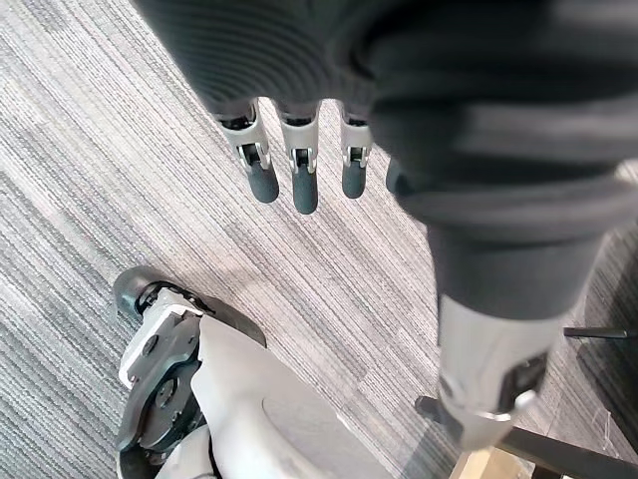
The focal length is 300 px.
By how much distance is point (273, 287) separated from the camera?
44.7cm

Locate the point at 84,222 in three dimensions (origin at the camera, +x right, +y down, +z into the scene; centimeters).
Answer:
(-31.1, -3.4, 38.6)

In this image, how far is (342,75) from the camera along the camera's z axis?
64 mm

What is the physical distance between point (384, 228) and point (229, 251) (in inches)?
10.27

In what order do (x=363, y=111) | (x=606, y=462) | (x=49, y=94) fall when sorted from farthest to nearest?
(x=49, y=94) > (x=606, y=462) > (x=363, y=111)

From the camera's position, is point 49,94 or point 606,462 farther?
point 49,94

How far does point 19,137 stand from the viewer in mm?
369

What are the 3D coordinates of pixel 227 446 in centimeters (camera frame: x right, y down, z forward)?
(-2.5, 4.9, 7.5)

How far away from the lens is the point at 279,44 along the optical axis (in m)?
0.06

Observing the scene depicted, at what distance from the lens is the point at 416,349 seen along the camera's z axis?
51.3 centimetres

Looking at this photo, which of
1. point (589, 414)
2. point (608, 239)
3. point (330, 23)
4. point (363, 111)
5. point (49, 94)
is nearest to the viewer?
point (330, 23)

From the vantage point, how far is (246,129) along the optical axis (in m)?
0.12

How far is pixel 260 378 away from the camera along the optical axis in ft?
0.33

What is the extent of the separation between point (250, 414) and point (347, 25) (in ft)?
0.30

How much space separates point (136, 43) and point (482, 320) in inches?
22.29

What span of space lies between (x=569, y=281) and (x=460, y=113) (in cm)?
3.6

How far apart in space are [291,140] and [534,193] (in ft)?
0.35

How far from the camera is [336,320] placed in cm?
47.2

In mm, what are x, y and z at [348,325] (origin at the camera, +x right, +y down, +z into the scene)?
(33, 123, 478)

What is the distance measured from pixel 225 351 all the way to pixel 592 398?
0.83m

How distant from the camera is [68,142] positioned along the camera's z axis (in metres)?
0.39

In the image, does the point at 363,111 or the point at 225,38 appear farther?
the point at 363,111

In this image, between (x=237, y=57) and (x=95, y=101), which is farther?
(x=95, y=101)
